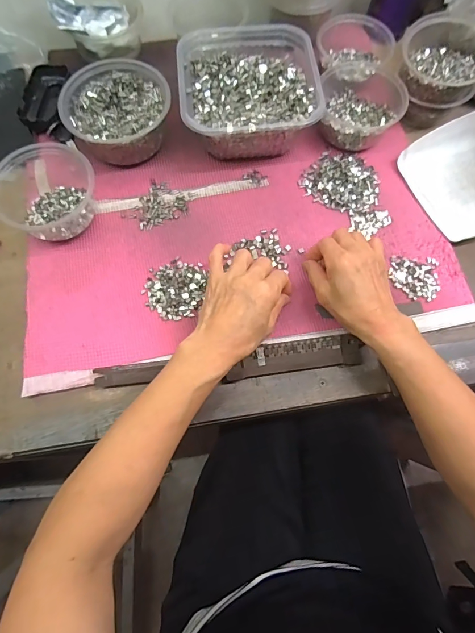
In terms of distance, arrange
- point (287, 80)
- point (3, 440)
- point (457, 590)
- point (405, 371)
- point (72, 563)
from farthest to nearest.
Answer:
point (457, 590) → point (287, 80) → point (3, 440) → point (405, 371) → point (72, 563)

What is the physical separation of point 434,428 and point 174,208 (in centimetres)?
38.3

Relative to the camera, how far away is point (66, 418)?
39.3 cm

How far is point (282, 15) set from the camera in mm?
524

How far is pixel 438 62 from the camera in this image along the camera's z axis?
49.3 cm

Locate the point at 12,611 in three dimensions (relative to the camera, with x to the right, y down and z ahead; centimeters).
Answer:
(-15.5, 20.4, 24.9)

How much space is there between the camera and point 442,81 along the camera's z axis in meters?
0.452

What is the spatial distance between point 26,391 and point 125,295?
0.483ft

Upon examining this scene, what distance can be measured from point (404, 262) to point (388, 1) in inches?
16.71

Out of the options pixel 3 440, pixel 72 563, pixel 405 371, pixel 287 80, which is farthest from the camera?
pixel 287 80

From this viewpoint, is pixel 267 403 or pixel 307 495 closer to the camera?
pixel 267 403

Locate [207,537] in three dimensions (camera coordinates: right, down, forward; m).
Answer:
(-0.041, 0.300, 0.490)

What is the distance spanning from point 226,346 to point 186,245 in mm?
170

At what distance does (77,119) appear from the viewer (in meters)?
0.460

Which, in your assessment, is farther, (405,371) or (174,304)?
(174,304)

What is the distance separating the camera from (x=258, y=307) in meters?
0.347

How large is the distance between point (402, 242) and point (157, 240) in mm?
310

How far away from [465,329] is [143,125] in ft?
1.516

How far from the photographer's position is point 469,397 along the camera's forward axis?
1.104 ft

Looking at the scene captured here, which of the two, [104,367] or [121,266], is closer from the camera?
[104,367]

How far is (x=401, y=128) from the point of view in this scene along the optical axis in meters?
0.507

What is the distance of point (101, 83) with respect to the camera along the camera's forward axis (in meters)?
0.474

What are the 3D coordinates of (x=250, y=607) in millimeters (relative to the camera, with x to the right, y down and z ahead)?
(13, 307, 381)
